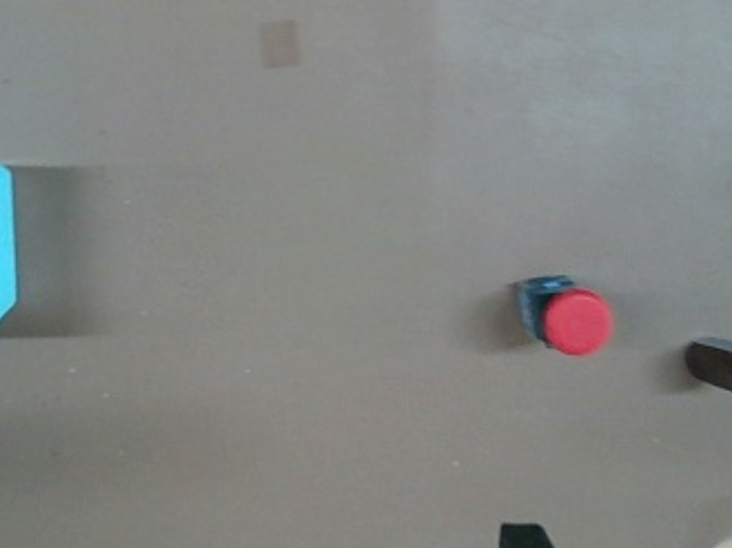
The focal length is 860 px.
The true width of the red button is four centimetres.
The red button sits forty-nine centimetres from the camera.
